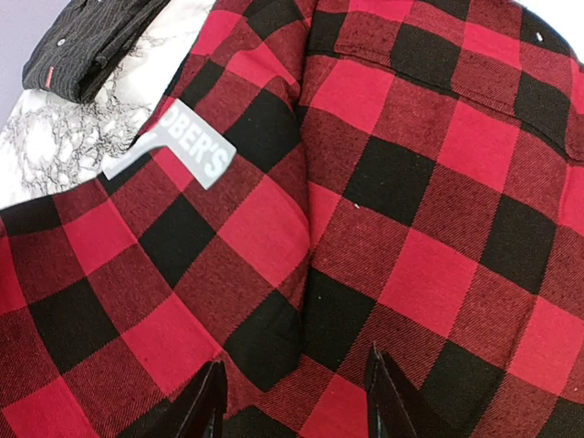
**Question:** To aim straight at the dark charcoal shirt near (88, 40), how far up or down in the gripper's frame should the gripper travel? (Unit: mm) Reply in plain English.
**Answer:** Moving 147 mm up aligns it.

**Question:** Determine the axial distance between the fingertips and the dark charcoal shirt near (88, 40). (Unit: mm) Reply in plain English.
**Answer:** Close to 262 mm.

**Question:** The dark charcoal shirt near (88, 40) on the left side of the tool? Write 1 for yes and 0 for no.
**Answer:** 1

